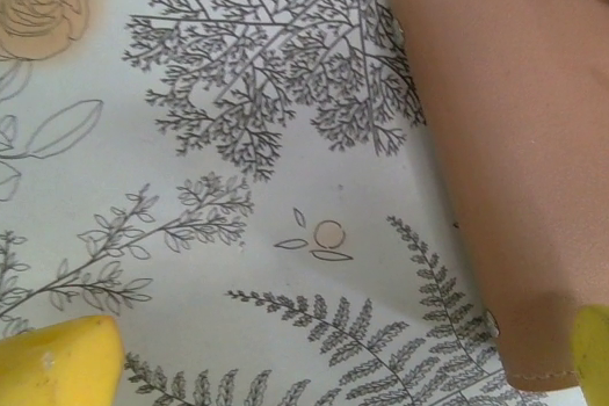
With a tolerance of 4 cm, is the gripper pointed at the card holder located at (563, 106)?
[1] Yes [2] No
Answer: 2
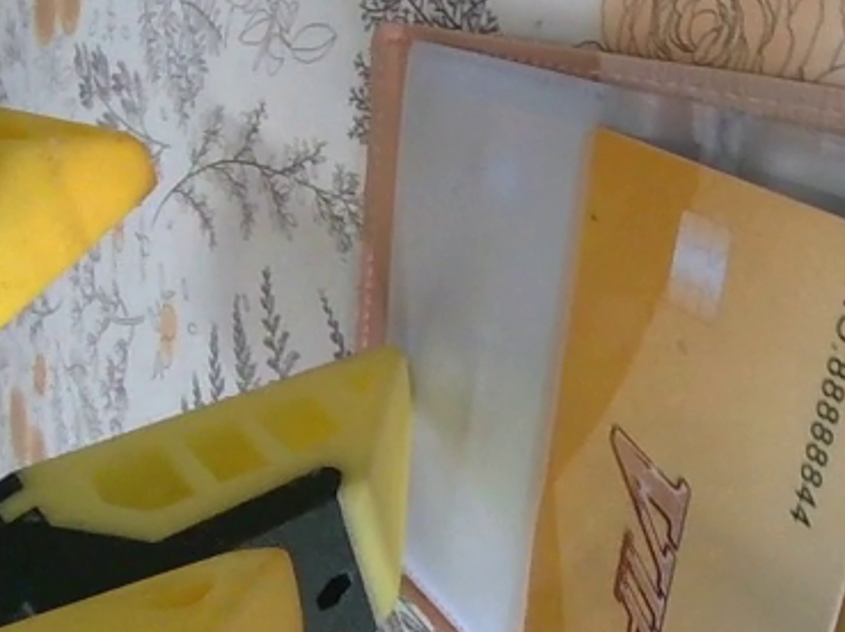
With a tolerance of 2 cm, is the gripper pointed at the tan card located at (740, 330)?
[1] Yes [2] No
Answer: 2
